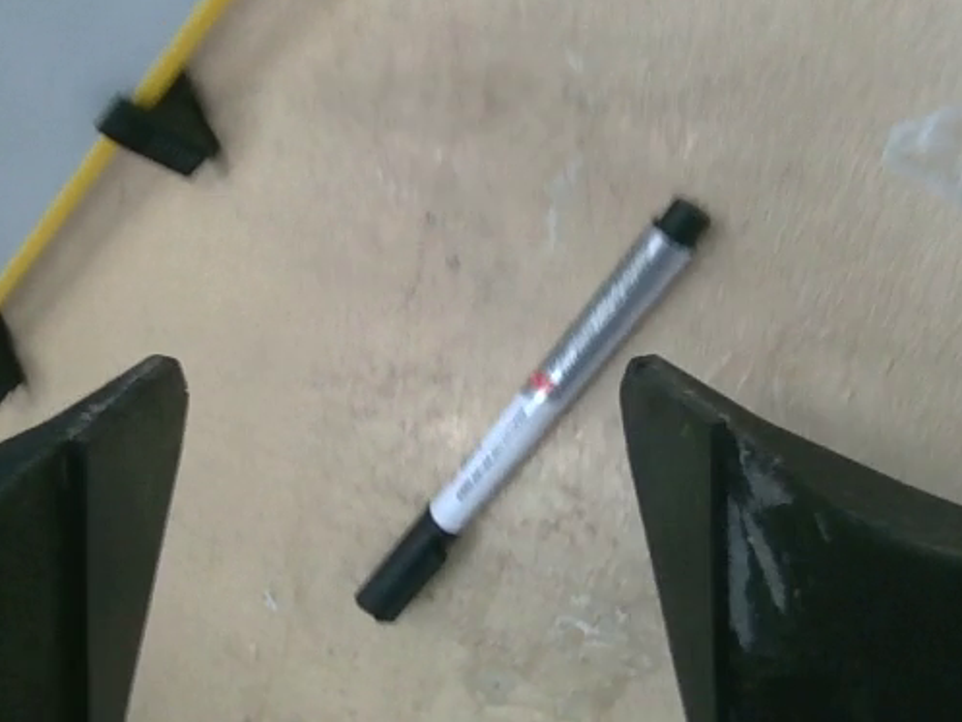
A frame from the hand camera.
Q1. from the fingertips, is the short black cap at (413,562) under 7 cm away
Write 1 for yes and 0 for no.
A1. 0

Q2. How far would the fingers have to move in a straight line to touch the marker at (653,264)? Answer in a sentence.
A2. That's about 6.7 cm.

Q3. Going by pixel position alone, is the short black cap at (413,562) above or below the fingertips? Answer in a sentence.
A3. In the image, the short black cap at (413,562) is below the fingertips.

